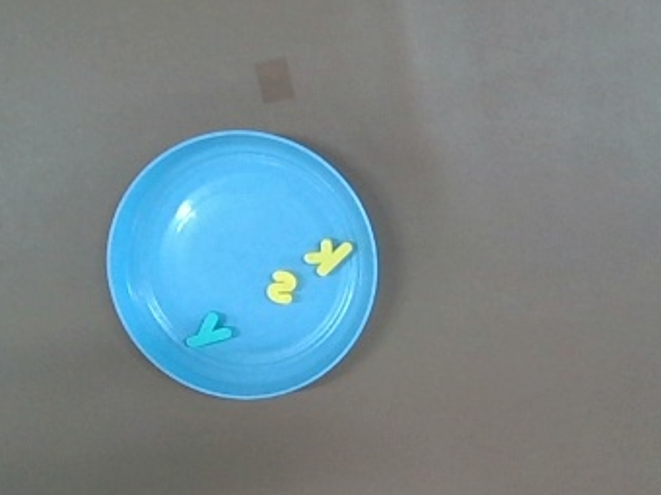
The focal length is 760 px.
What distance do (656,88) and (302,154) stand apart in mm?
266

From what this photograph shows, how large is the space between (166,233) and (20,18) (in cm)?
18.9

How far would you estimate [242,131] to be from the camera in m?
0.551

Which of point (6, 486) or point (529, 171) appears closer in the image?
point (529, 171)

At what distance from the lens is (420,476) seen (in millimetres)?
585

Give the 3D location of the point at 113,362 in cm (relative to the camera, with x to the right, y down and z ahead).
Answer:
(-16.8, 9.0, 60.0)

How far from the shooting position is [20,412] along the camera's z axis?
0.610m

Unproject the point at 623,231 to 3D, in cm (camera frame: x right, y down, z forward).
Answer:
(22.2, -1.2, 55.6)

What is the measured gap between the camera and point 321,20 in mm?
566

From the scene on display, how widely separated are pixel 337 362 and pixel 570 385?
0.183 m

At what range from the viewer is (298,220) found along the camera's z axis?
1.875 feet

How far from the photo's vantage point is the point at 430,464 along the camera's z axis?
58.4 cm

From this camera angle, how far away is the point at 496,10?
1.816 feet

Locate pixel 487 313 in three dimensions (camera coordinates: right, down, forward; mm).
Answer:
(121, 51, 571)

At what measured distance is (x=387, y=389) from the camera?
1.910ft

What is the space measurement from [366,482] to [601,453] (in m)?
0.189

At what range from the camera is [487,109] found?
1.835 feet

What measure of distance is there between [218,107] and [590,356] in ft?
1.114

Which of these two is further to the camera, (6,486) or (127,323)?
(6,486)

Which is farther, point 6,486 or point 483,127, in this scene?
point 6,486

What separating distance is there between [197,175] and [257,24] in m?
0.119
